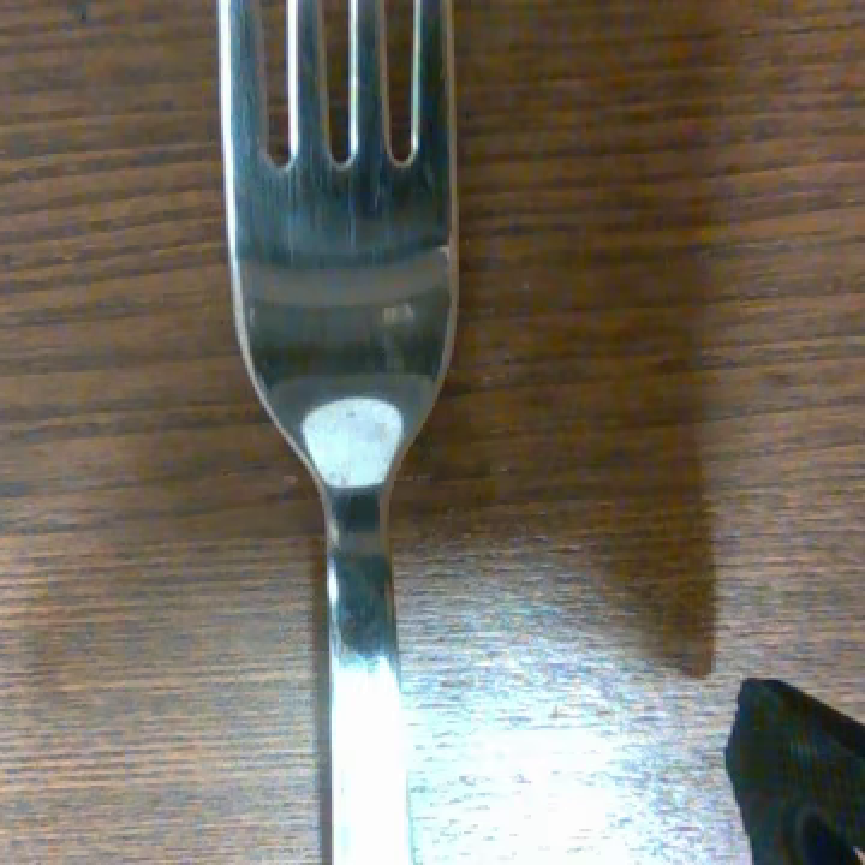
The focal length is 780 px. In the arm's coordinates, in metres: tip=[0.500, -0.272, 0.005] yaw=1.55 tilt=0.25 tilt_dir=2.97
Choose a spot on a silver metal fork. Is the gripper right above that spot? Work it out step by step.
Silver metal fork: pixel (342, 227)
Going straight down, the gripper lands at: (345, 688)
Gap right in the image: about 0.000 m
Gap up in the image: about 0.058 m
Image right, in the arm's axes = (cos(yaw), sin(yaw)) = (cos(1.55), sin(1.55)) = (0.021, 1.000)
Image up, in the arm's axes = (-sin(yaw), cos(yaw)) = (-1.000, 0.021)
Move = gap right * image right + gap up * image up = 0.000 * (0.021, 1.000) + 0.058 * (-1.000, 0.021) = (-0.058, 0.001) m
New position = tip + move = (0.500, -0.272) + (-0.058, 0.001) = (0.442, -0.271) m
Distance to move = sqrt((-0.058)^2 + 0.001^2) = 0.058 m
Lined up (within 0.02 m)? 0.058 >= 0.02, so no
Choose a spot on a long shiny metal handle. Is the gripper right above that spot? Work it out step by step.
Long shiny metal handle: pixel (368, 736)
Going straight down, the gripper lands at: (345, 688)
Gap right in the image: about 0.003 m
Gap up in the image: about -0.007 m
Image right, in the arm's axes = (cos(yaw), sin(yaw)) = (cos(1.55), sin(1.55)) = (0.021, 1.000)
Image up, in the arm's axes = (-sin(yaw), cos(yaw)) = (-1.000, 0.021)
Move = gap right * image right + gap up * image up = 0.003 * (0.021, 1.000) + (-0.007) * (-1.000, 0.021) = (0.007, 0.003) m
New position = tip + move = (0.500, -0.272) + (0.007, 0.003) = (0.507, -0.269) m
Distance to move = sqrt(0.007^2 + 0.003^2) = 0.008 m
Lined up (within 0.02 m)? 0.008 < 0.02, so yes
